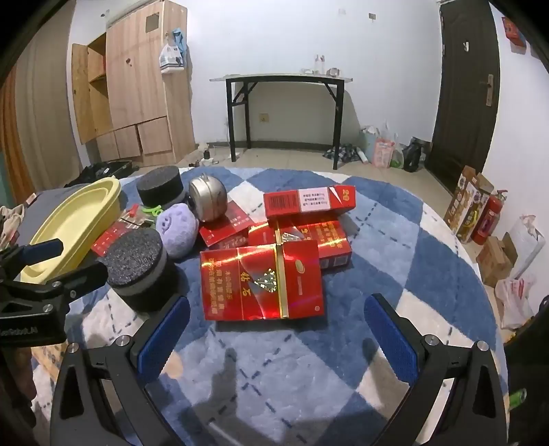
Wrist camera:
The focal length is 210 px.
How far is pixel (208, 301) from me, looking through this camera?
approx. 5.9 inches
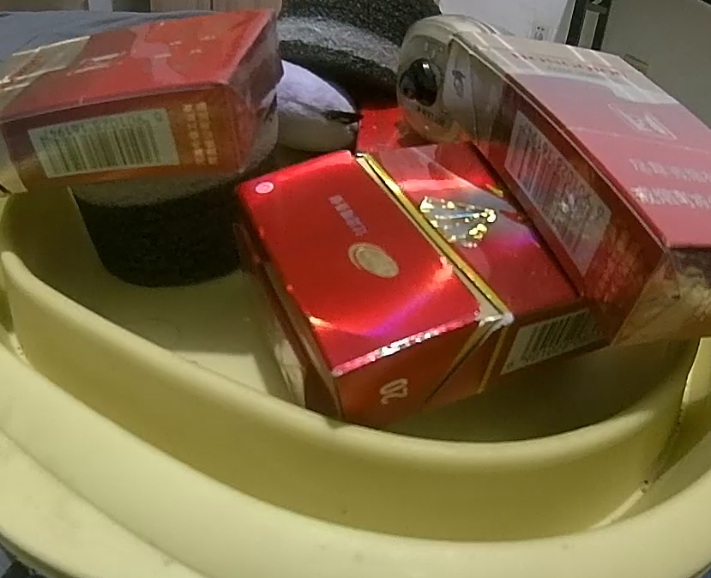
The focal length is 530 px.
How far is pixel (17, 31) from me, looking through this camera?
approx. 14.3 inches
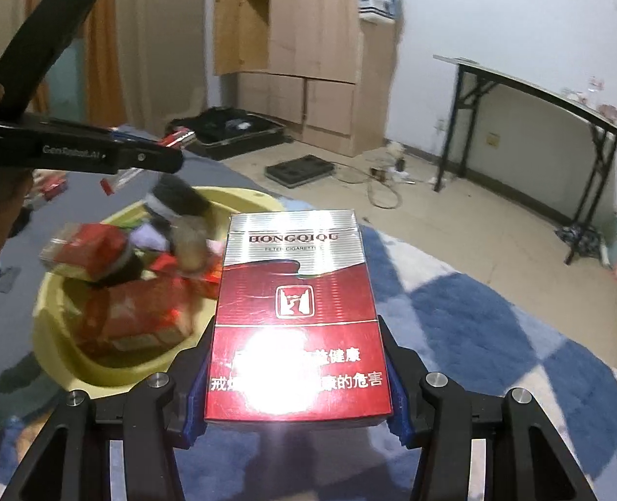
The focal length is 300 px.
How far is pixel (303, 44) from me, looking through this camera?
approx. 59.9 inches
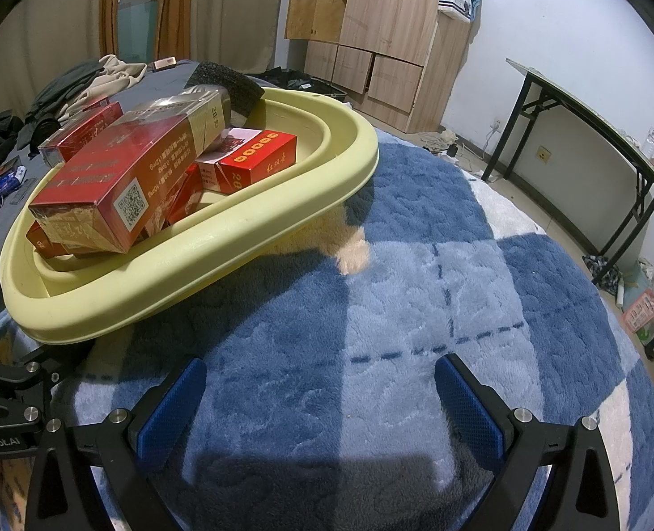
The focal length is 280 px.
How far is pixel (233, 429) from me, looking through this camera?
approx. 3.0 inches
